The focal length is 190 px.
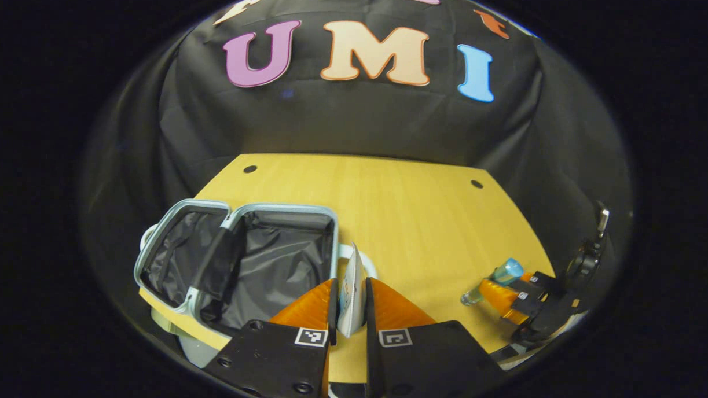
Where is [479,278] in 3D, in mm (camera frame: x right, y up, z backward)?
(278, -198, -304)

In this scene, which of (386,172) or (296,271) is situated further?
(386,172)

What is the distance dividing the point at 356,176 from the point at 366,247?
0.299m

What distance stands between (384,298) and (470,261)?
367mm

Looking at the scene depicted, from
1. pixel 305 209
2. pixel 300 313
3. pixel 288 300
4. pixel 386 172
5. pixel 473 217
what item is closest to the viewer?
pixel 300 313

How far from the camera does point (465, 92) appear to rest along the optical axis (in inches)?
17.88

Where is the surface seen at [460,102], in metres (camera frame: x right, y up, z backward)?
(0.371, 0.387, -0.487)

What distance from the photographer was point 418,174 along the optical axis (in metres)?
0.628

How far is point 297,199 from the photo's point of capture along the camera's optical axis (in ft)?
1.623

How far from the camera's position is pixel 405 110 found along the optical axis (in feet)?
1.786

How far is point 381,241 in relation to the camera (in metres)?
0.396

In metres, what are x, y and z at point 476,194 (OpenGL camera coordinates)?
(0.435, 0.020, -0.558)

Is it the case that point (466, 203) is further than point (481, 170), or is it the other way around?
point (481, 170)

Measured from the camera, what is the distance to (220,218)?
1.130ft

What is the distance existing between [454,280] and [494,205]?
1.270 feet

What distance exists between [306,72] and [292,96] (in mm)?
109

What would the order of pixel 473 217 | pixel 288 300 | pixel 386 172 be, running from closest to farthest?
pixel 288 300, pixel 473 217, pixel 386 172

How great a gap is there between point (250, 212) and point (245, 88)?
49.3cm

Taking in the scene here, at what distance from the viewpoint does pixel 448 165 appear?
70.5 cm

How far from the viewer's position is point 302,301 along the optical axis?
3.56 inches

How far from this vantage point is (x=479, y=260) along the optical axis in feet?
1.132

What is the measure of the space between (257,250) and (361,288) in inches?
12.11

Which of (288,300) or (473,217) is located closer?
(288,300)
